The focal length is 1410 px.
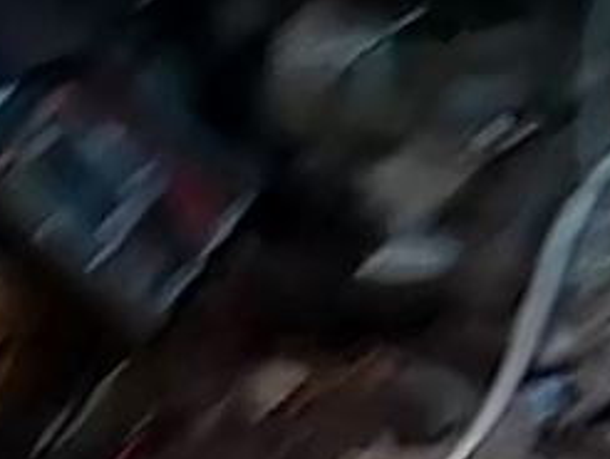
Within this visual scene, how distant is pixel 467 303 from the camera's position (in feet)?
2.339

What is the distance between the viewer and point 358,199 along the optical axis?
0.745 metres

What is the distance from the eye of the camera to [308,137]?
0.756 m

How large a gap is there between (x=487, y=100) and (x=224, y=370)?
22.3 centimetres

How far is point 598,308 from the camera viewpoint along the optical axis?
0.720m

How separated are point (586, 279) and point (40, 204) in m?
0.278

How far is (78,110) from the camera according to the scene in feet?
2.257

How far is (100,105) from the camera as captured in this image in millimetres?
692

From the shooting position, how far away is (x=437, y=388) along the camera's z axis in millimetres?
699

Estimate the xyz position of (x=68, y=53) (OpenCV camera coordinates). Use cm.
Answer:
(-11.6, -8.6, 68.8)

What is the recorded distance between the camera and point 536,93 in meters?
0.800

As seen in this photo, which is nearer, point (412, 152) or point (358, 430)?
point (358, 430)

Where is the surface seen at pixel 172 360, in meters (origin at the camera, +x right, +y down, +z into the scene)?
(-0.066, 0.065, 0.691)

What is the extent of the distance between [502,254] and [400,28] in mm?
168

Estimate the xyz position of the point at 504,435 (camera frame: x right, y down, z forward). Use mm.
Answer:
(97, 100, 687)

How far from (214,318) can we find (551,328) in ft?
0.557

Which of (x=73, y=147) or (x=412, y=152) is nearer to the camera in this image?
(x=73, y=147)

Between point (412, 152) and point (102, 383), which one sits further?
point (412, 152)

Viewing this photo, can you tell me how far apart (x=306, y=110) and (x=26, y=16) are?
0.166 metres

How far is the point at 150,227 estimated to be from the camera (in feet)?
2.259

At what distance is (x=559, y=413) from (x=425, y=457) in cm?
7.0
